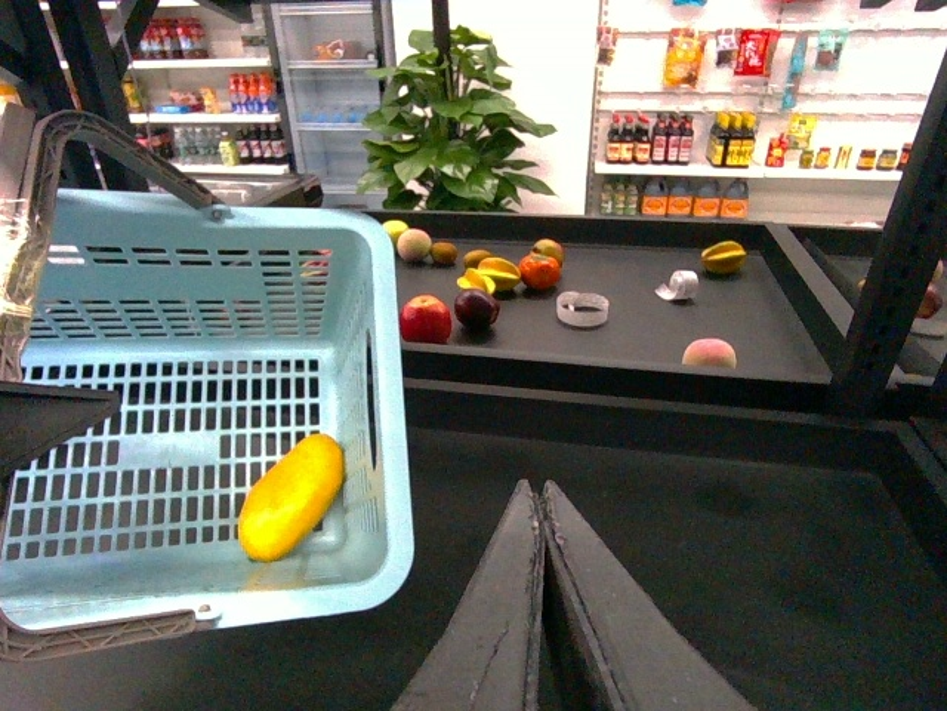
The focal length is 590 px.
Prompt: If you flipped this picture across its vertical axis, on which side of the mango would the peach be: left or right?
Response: Left.

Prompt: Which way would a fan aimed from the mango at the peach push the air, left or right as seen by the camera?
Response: Right.

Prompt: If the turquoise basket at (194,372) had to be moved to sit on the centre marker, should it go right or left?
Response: Right.

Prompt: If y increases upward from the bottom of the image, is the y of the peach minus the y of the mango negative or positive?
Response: Positive.

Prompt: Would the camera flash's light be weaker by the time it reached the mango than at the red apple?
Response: No.

